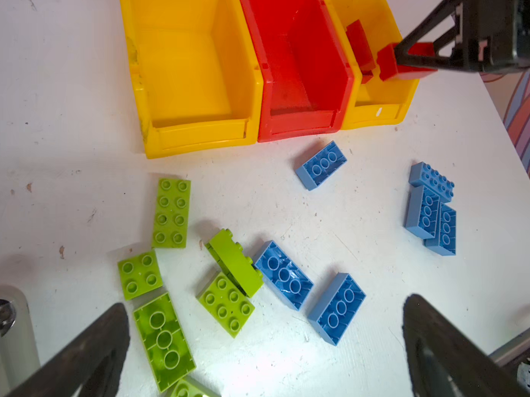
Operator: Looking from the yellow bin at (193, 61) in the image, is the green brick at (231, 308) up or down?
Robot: down
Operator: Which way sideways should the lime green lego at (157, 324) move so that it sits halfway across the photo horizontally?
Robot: right
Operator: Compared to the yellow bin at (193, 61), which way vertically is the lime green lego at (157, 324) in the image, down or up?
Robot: down
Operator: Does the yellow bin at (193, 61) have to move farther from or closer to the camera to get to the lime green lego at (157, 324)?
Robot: closer
